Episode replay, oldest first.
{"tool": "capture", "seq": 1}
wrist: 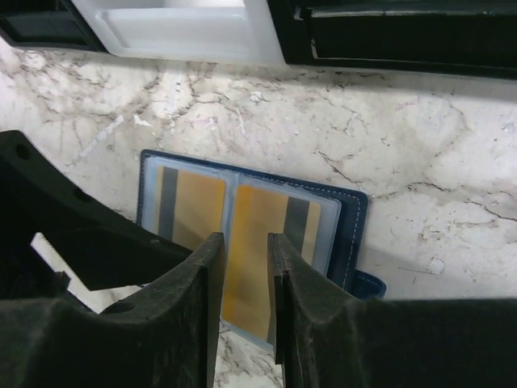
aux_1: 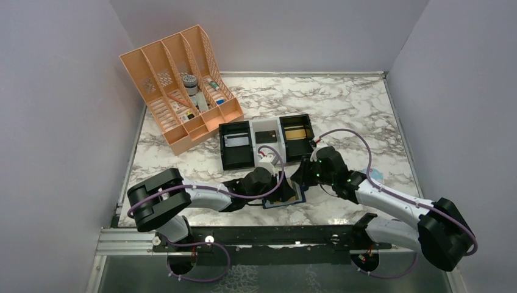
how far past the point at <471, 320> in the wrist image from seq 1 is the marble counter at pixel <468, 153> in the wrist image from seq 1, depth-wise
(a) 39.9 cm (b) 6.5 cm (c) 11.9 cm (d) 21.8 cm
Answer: (c)
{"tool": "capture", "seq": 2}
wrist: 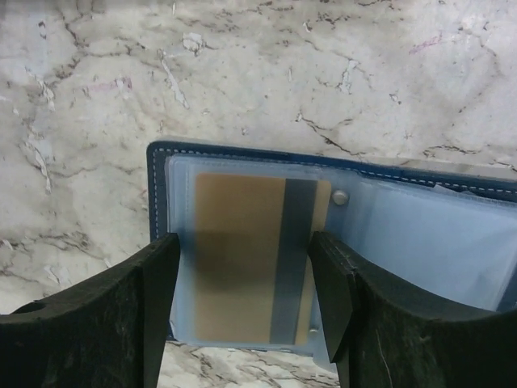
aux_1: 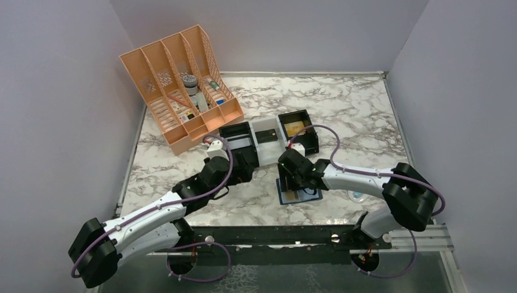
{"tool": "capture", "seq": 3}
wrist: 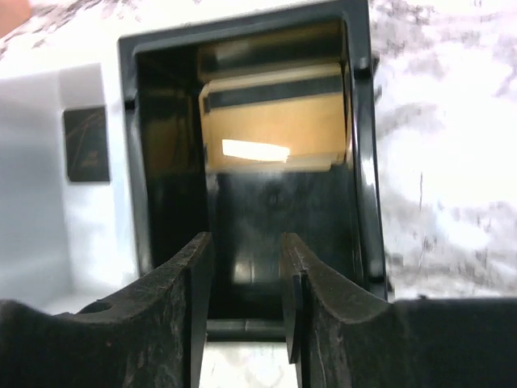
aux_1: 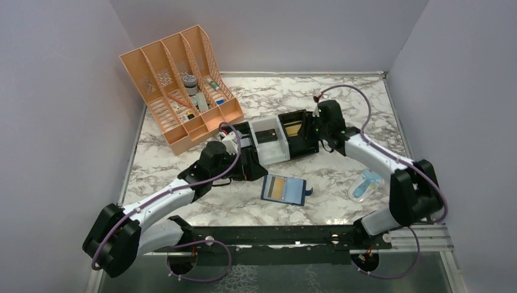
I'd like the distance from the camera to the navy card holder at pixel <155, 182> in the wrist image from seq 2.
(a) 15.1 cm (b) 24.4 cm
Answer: (a)
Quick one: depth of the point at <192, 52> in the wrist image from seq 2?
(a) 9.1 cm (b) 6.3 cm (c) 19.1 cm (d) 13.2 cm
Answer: (d)
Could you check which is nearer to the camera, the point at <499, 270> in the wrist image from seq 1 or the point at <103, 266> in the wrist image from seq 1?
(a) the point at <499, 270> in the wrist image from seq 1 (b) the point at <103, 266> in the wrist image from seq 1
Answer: (a)
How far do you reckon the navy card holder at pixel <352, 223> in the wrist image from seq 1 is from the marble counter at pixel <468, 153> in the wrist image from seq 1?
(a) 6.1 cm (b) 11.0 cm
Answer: (a)
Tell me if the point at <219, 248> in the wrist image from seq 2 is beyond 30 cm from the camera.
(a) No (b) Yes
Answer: (a)
